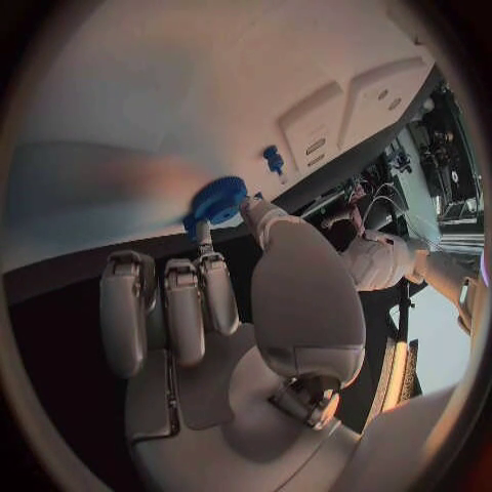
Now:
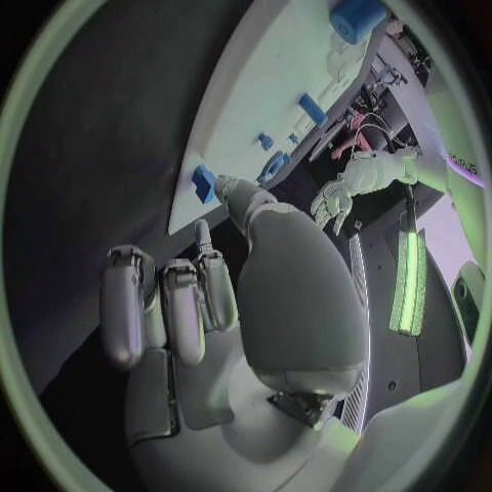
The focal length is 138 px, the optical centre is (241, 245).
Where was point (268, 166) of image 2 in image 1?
[200, 202]
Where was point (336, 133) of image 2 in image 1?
[331, 201]
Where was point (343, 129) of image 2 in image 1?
[340, 199]
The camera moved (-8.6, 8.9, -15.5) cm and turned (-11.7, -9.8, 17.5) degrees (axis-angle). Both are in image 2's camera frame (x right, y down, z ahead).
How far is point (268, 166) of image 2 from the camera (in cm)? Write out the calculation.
Match in image 1: (200, 202)
Lens distortion: too large to triangulate
Depth ≈ 27.6 cm
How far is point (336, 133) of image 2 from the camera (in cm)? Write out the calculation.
Match in image 1: (331, 201)
Lens distortion: too large to triangulate
Depth ≈ 112.5 cm
